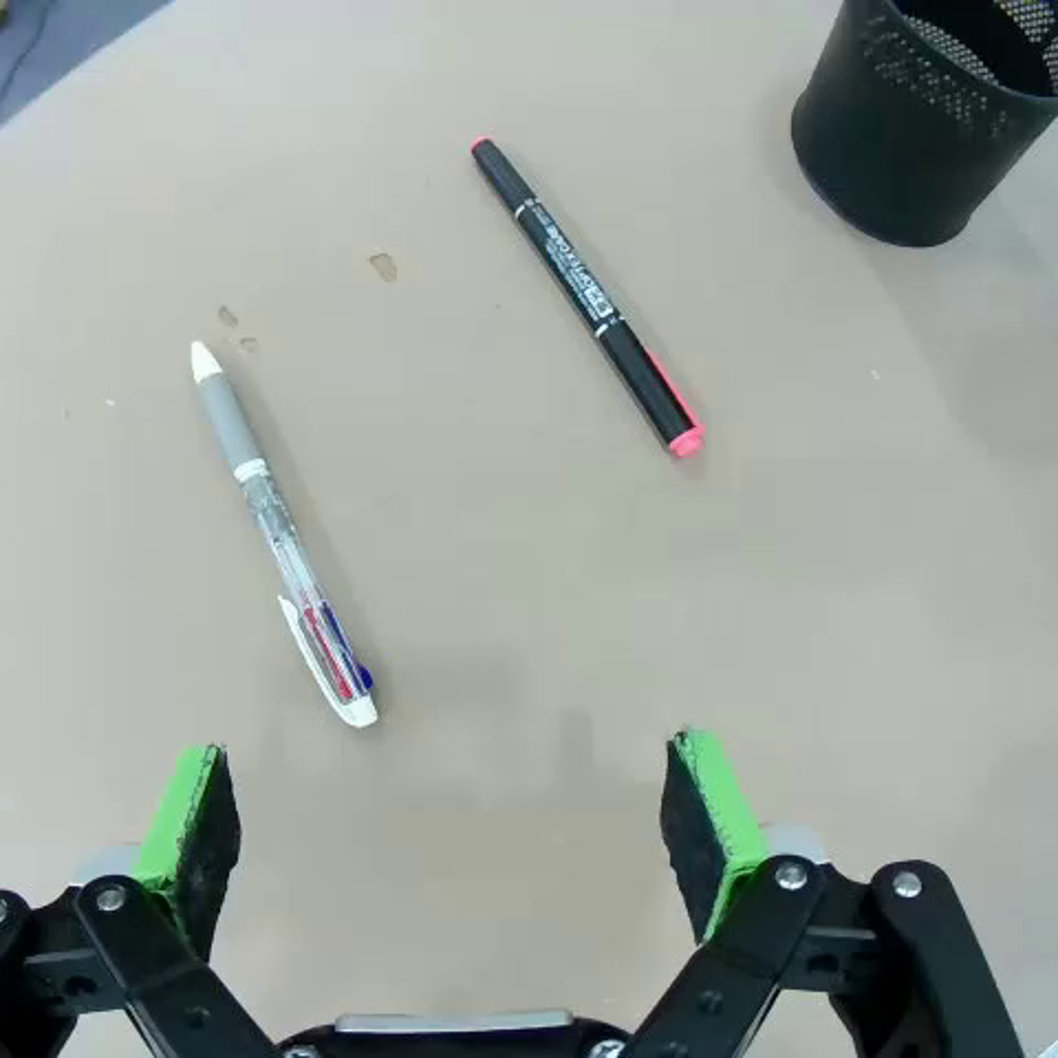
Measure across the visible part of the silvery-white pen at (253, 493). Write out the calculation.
Physical span ≈ 13.4 cm
Edges: (192, 365), (365, 725)
Apparent span = √((365 − 192)² + (725 − 365)²) = 399 px
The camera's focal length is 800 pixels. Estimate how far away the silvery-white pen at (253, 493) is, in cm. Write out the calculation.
Distance = focal length × physical span / apparent span = 800 × 13.4 / 399 = 26.9 cm
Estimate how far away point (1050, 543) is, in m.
0.22
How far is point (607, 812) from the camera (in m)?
0.23
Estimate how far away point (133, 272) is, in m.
0.28
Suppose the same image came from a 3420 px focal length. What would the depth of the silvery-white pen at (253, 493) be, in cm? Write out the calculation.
Distance = focal length × physical span / apparent span = 3420 × 13.4 / 399 = 114.9 cm
